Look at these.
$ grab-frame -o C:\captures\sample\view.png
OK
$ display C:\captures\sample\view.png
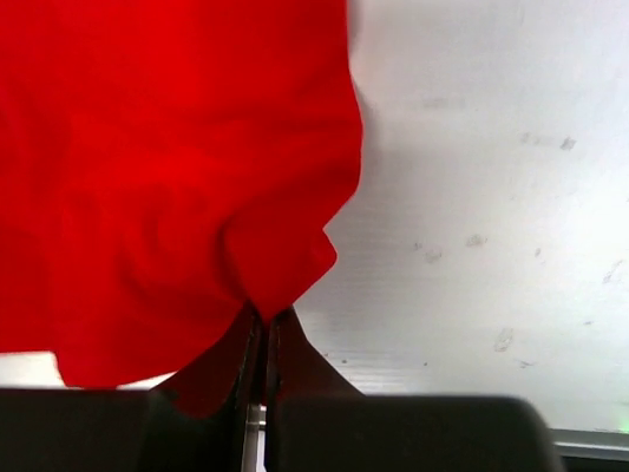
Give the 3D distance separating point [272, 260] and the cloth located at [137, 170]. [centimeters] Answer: 5.6
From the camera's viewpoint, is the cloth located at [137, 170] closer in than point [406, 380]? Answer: Yes
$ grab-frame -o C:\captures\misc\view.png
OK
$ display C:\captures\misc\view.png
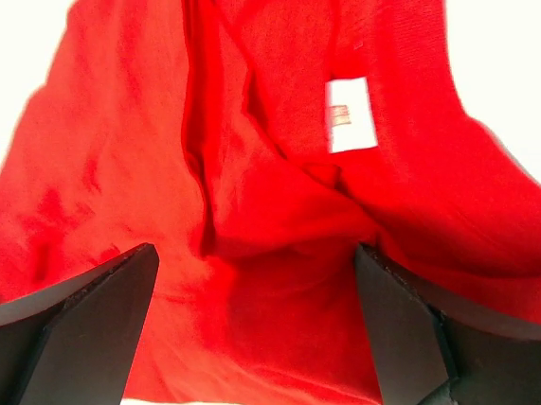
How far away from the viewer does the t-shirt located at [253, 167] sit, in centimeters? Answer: 14.9
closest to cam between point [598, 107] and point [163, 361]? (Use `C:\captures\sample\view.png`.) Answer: point [598, 107]
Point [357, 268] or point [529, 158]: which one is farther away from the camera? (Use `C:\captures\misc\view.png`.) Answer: point [357, 268]
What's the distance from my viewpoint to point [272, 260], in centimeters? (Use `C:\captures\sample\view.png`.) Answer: 15.5
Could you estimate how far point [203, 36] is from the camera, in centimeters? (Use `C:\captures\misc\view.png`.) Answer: 15.7
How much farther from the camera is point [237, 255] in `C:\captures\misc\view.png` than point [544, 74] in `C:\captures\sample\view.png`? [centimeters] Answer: 3.0
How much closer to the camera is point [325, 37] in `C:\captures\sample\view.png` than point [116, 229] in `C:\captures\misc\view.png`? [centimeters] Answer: 8.4
